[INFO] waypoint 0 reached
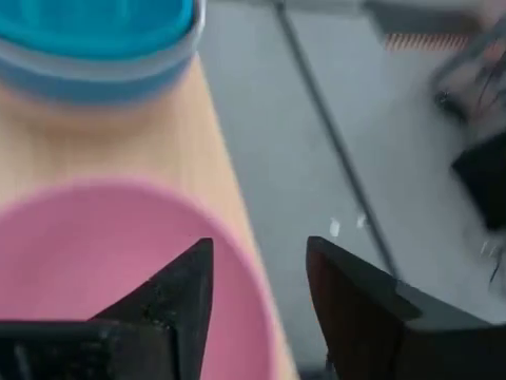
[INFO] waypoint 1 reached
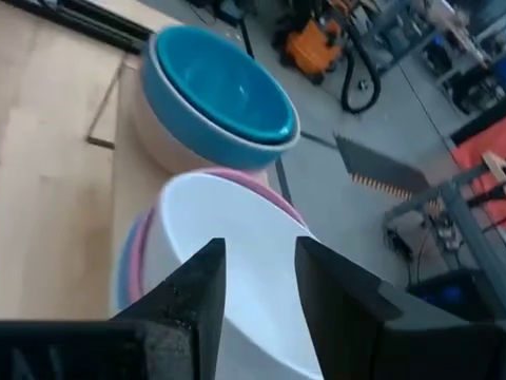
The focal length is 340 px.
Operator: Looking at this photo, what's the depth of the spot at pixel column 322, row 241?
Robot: 7.1 ft
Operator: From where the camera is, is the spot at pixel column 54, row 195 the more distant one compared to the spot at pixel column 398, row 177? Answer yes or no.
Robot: No
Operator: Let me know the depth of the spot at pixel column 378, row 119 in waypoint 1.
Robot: 12.4 ft
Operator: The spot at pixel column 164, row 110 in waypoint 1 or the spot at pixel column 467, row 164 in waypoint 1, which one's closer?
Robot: The spot at pixel column 164, row 110 in waypoint 1
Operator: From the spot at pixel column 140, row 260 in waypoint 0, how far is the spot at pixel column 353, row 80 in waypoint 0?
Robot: 7.1 ft
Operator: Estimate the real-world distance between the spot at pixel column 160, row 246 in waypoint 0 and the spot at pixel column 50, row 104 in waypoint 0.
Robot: 0.4 ft
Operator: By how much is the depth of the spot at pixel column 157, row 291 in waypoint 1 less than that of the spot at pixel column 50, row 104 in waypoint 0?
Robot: 0.5 ft
